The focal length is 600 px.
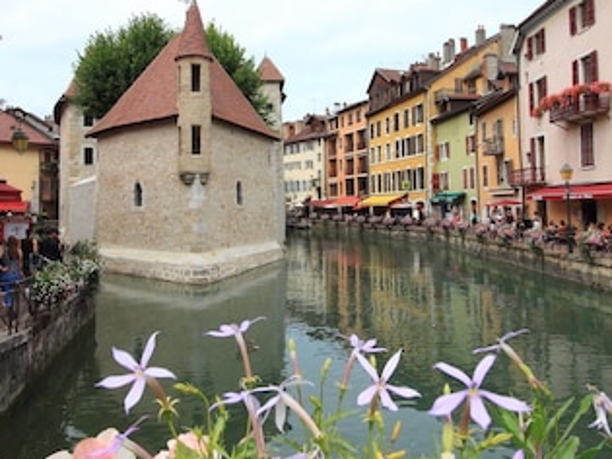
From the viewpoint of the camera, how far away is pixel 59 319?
11818 mm

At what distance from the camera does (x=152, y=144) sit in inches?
979

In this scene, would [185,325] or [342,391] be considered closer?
[342,391]

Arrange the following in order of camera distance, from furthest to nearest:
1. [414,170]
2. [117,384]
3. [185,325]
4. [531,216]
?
[414,170], [531,216], [185,325], [117,384]

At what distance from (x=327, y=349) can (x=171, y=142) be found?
1379cm

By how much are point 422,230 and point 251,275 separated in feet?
61.8

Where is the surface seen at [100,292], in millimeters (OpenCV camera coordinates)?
(-7240, 2181, 21218)

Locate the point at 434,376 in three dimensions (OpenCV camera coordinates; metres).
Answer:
(2.26, 2.56, 10.83)

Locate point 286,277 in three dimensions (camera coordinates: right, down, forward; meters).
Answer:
(-0.80, 1.89, 24.69)

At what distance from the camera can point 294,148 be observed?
76889mm

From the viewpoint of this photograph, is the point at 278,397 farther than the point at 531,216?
No

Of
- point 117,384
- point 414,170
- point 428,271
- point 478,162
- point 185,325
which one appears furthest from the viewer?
point 414,170

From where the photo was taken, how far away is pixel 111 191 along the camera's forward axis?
2665 centimetres

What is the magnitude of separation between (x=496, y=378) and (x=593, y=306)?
8.13m

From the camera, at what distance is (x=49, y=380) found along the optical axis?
10.6 meters

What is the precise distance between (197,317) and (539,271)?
45.6 ft

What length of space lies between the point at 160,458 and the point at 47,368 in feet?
35.0

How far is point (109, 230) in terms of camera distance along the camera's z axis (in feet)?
87.8

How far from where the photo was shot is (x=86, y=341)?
13708mm

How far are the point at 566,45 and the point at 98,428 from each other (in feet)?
81.9

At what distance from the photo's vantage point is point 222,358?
12464 millimetres

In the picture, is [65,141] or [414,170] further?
[414,170]

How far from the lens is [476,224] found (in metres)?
35.4
